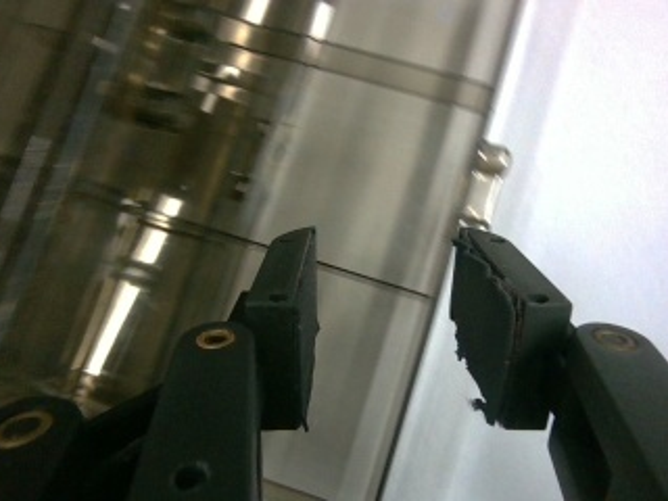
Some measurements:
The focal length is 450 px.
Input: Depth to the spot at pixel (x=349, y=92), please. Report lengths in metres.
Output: 0.204 metres
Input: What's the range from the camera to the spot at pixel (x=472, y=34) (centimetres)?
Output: 20.0 centimetres
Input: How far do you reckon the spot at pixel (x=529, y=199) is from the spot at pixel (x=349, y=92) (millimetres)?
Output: 91 millimetres
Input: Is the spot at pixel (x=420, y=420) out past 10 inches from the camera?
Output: Nope
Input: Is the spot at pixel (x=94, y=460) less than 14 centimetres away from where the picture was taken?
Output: Yep
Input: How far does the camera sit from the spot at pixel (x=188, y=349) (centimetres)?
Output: 7.1 centimetres
